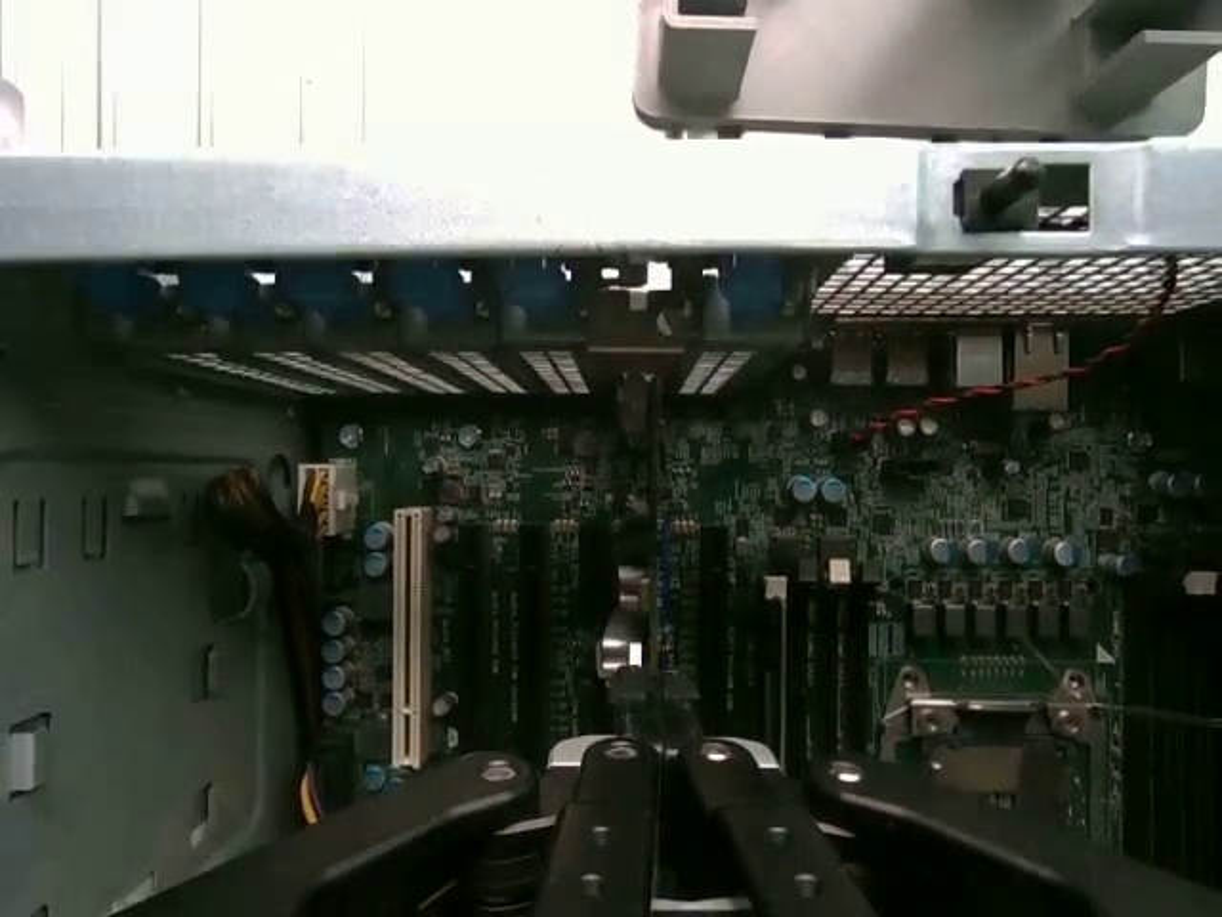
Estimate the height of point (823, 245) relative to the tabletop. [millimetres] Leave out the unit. 156
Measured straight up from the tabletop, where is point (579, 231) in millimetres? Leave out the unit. 156
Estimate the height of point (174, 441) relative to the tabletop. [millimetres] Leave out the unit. 75
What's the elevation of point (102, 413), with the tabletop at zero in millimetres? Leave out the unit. 101
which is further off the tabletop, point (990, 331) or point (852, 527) point (990, 331)
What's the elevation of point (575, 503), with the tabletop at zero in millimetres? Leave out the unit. 0
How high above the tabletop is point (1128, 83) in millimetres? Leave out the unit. 18
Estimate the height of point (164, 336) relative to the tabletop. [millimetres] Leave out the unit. 111
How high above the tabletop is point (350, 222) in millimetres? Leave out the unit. 156
